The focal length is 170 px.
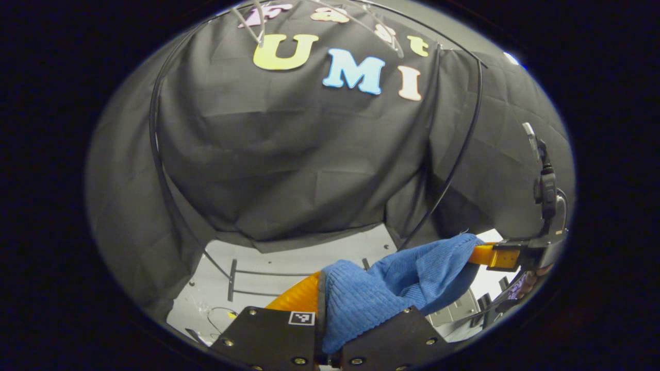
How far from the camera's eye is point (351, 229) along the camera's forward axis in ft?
4.188

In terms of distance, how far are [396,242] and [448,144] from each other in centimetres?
94.8

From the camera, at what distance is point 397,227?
1345 millimetres

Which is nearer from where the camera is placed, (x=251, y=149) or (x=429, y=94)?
(x=251, y=149)

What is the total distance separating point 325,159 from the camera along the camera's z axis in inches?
36.64

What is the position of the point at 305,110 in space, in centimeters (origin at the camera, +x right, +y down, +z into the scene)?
(-12.5, -45.8, 76.2)

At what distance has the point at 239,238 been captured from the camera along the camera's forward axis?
1041mm

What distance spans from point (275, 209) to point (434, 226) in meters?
1.176

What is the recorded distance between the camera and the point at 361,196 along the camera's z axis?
3.659 feet

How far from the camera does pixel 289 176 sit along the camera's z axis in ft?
2.991

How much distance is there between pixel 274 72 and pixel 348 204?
40.30 inches

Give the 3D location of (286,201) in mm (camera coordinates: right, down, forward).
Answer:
(-260, 98, 976)

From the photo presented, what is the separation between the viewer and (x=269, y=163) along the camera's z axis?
2.700 ft

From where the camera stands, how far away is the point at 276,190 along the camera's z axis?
0.933 metres

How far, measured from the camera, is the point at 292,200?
97.9cm

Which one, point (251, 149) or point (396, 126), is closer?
point (251, 149)

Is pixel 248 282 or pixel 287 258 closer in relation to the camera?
pixel 248 282

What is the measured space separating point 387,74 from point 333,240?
1.382m

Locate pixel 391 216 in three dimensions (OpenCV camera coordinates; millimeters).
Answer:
(534, 286, 1337)

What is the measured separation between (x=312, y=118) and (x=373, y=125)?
384mm

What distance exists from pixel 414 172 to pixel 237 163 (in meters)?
1.219
